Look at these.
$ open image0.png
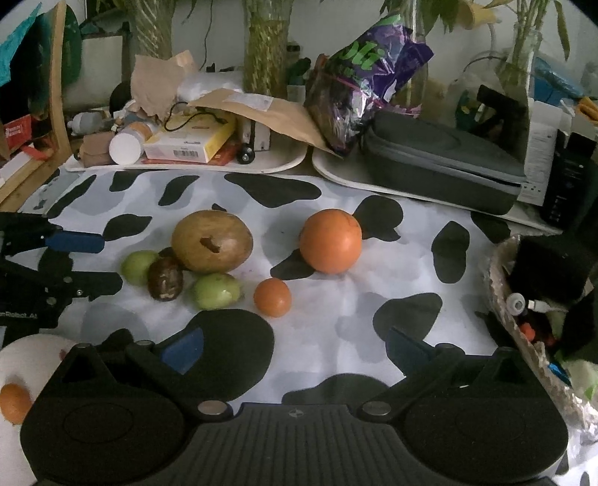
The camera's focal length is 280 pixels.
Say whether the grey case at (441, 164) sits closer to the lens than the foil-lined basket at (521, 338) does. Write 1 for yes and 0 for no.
0

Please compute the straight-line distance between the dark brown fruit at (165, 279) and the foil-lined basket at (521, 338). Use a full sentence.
The 3D distance between the dark brown fruit at (165, 279) and the foil-lined basket at (521, 338) comes to 27.4 centimeters.

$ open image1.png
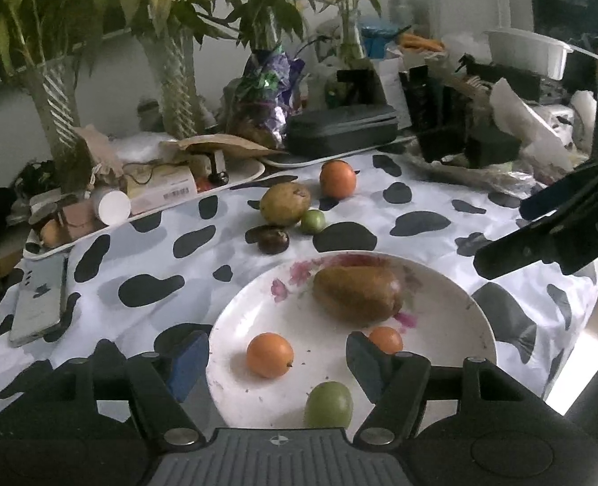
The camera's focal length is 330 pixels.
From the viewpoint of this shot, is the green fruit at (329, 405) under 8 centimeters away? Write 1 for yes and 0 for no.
0

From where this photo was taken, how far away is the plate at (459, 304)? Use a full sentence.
From the lens, the plate at (459, 304) is about 23.6 centimeters away.

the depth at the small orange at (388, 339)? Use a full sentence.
The camera sees the small orange at (388, 339) at a depth of 21.5 centimeters.

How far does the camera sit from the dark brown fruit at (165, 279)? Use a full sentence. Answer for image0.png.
The range from the camera to the dark brown fruit at (165, 279) is 19.5 centimeters.

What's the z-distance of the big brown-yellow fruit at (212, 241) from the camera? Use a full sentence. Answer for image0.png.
The distance from the camera to the big brown-yellow fruit at (212, 241) is 19.2 centimeters.

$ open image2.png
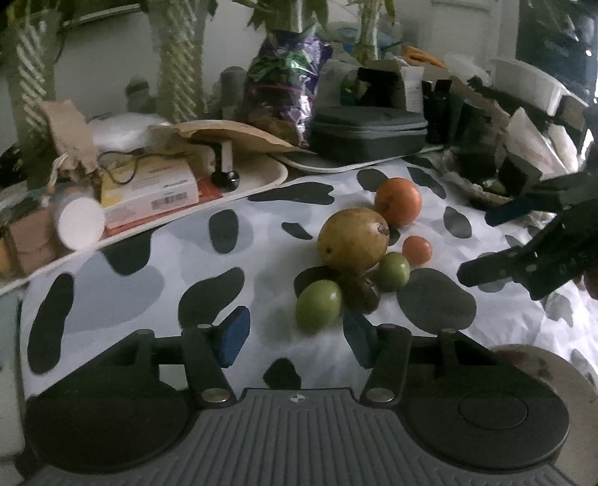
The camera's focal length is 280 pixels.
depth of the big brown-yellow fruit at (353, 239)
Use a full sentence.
The camera sees the big brown-yellow fruit at (353, 239) at a depth of 19.6 centimeters.

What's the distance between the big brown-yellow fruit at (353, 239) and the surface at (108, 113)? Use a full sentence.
The distance from the big brown-yellow fruit at (353, 239) to the surface at (108, 113) is 82.9 centimeters.

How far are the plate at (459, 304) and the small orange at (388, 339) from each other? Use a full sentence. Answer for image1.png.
A straight line from the plate at (459, 304) to the small orange at (388, 339) would be 7.0 centimeters long.

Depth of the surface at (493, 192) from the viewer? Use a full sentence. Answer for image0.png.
Relative to the camera, the surface at (493, 192) sits at a depth of 25.5 centimeters.

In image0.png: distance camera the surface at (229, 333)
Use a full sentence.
The estimated depth of the surface at (229, 333) from the camera is 19.1 centimeters.

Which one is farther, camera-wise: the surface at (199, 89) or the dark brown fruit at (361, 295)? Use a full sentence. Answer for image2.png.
From the camera's viewpoint, the farther of the surface at (199, 89) and the dark brown fruit at (361, 295) is the surface at (199, 89).

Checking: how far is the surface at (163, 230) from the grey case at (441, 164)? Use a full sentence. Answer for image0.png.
A string stretched from the surface at (163, 230) to the grey case at (441, 164) would measure 29.2 centimeters.

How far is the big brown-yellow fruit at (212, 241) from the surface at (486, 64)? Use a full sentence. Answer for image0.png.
In the real scene, the big brown-yellow fruit at (212, 241) and the surface at (486, 64) are separated by 97.3 centimeters, point to point.

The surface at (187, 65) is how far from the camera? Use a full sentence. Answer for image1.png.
The camera is separated from the surface at (187, 65) by 52.7 centimeters.

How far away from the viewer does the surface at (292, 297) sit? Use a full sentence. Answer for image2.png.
Looking through the camera, the surface at (292, 297) is about 20.2 centimeters away.

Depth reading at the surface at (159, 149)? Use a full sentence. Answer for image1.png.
The camera is separated from the surface at (159, 149) by 53.1 centimeters.

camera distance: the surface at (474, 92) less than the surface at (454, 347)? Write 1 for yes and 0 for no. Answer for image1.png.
0

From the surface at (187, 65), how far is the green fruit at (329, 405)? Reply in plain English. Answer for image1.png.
Straight-line distance, the surface at (187, 65) to the green fruit at (329, 405): 59.3 centimeters.

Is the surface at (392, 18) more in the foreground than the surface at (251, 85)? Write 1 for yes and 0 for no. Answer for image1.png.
0

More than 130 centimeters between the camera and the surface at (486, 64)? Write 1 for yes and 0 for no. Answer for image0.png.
0

